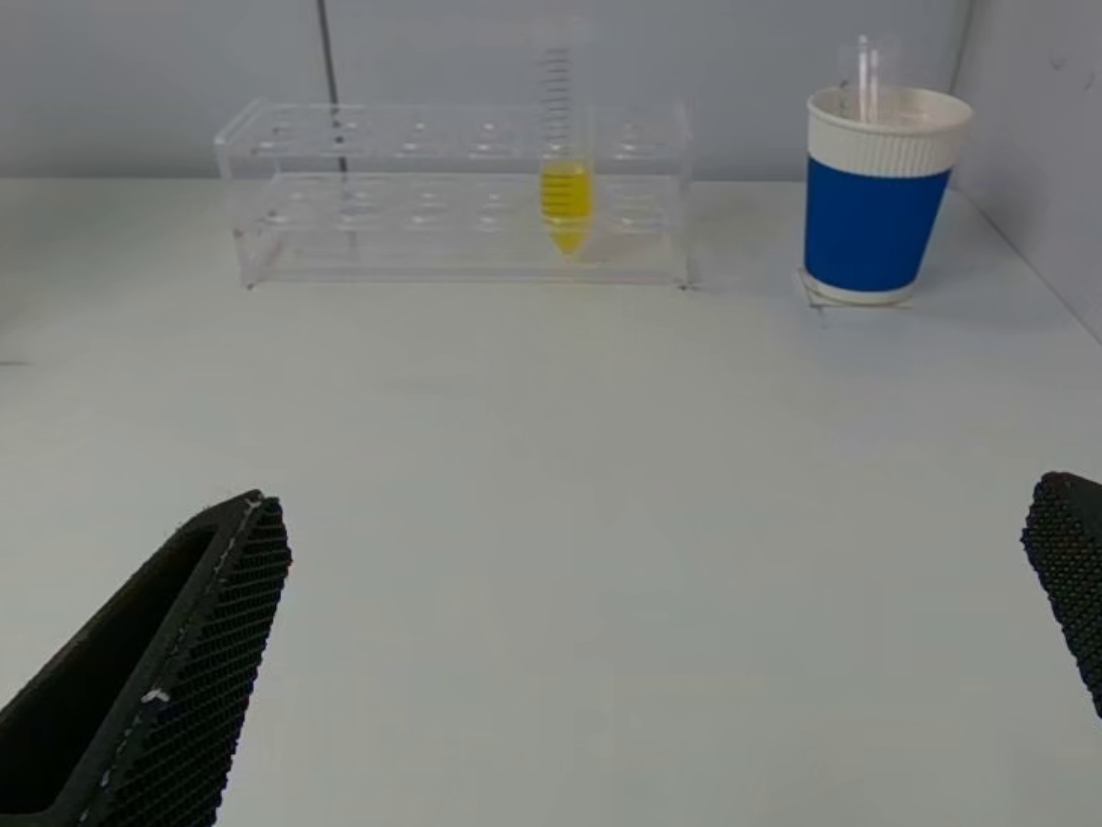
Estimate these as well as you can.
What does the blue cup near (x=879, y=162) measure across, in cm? Maybe 6.3 cm.
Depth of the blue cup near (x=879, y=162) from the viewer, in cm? The camera is 45.3 cm from the blue cup near (x=879, y=162).
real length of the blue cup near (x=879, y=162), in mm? around 106 mm
